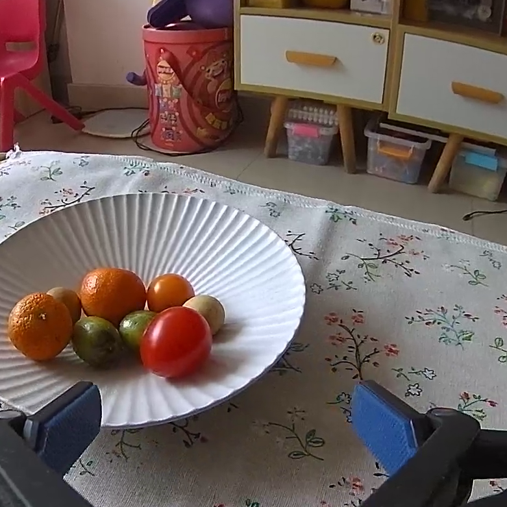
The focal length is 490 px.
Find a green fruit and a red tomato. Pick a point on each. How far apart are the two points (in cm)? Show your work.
Green fruit: at (94, 337), depth ~ 25.4 cm
Red tomato: at (177, 339), depth ~ 23.5 cm
Offset across the image ~ 4.7 cm
Depth offset = 25.4 - 23.5 = 1.9 cm
Total distance = sqrt(offset across the image**2 + depth offset**2) = sqrt(4.7**2 + 1.9**2) = 5.1 cm
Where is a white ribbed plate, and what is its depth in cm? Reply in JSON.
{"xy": [231, 258], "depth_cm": 32.2}
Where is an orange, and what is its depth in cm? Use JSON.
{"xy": [40, 322], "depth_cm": 24.0}
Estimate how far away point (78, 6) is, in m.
1.453
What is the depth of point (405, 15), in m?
0.965
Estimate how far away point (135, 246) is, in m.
0.341
